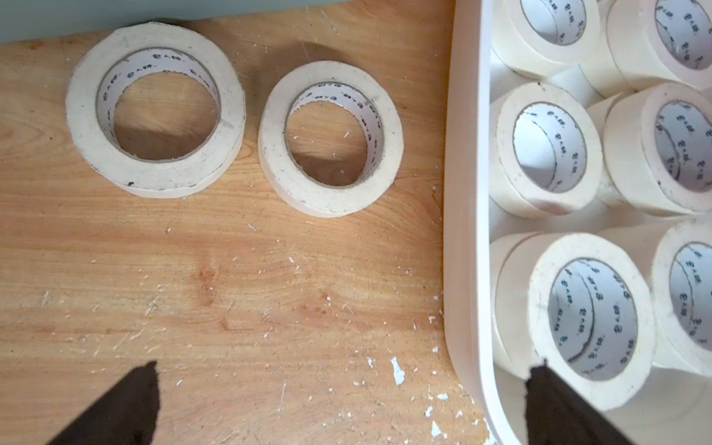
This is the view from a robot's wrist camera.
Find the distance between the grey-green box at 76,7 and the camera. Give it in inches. Roughly 9.0in.
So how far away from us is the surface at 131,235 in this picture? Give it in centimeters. Roughly 28.0cm.
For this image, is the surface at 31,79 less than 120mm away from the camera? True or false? False.
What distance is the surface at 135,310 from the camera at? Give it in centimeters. Roughly 27.8cm.
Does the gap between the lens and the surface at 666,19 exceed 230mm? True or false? True.
